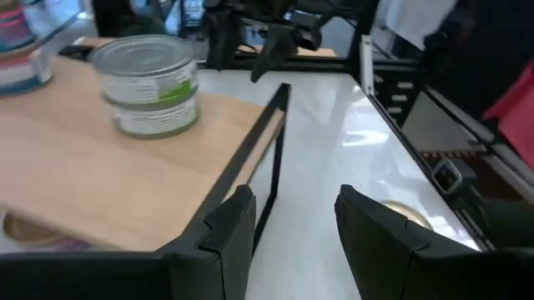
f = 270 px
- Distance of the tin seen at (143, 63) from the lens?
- 22.4 centimeters
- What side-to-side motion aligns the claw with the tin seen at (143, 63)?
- left: 11.6 centimeters
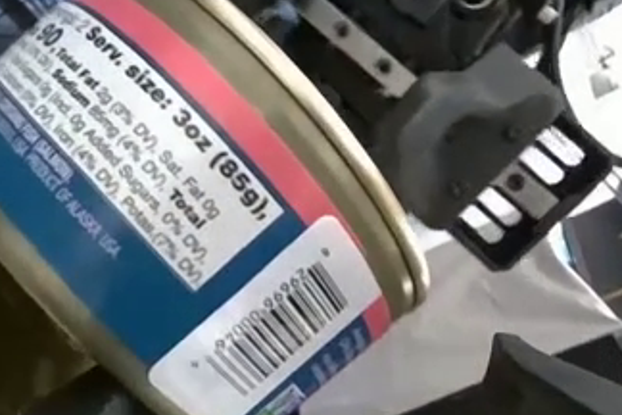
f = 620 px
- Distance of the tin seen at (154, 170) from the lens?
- 8.3 centimeters
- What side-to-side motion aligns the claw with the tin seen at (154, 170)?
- left: 2.5 centimeters
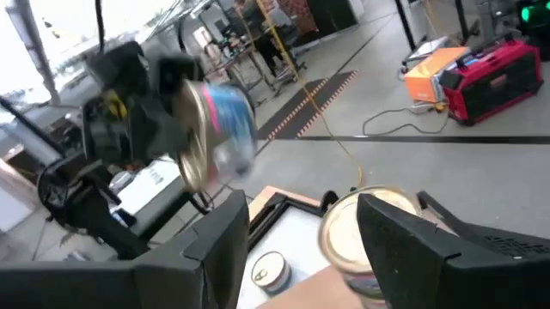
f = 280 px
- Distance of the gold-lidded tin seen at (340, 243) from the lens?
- 22.9 centimeters
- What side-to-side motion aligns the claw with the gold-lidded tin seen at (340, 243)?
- right: 4.0 centimeters
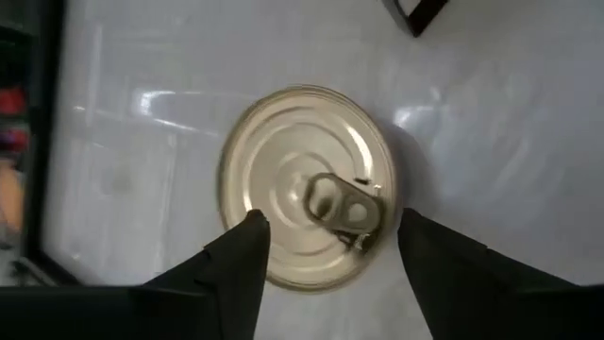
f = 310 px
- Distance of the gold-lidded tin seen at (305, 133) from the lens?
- 15.0 centimeters
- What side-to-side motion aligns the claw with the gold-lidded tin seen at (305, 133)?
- left: 1.0 centimeters
